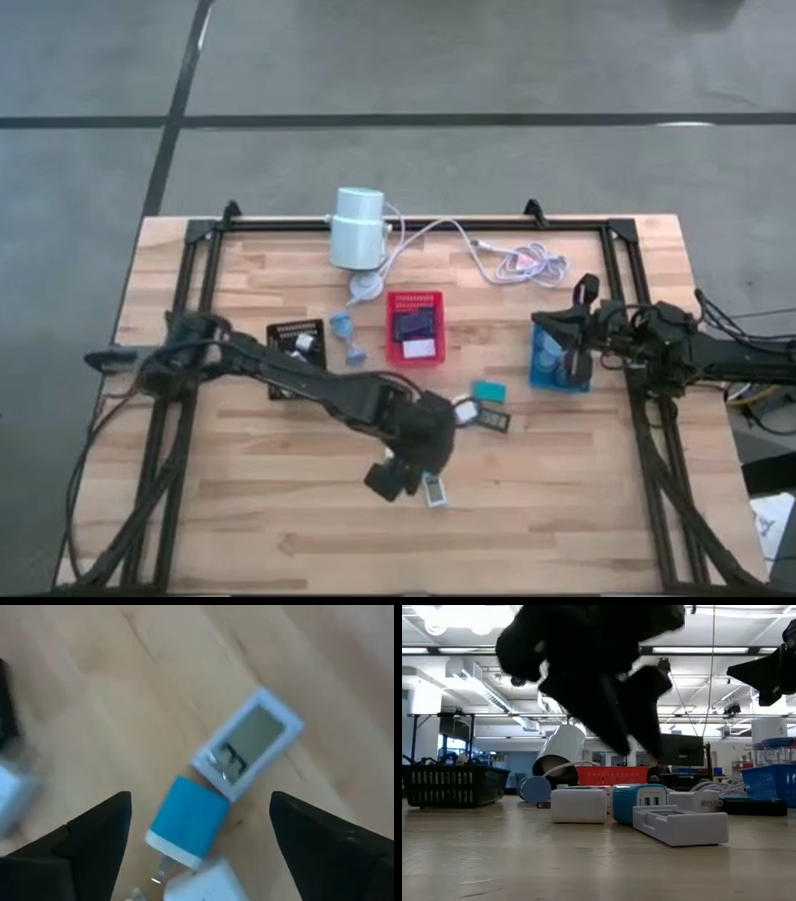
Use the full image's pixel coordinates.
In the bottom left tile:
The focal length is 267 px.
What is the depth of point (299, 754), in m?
0.165
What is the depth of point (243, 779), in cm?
15.3
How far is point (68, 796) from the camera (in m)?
0.171
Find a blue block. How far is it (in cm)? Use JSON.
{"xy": [189, 820], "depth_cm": 13.4}
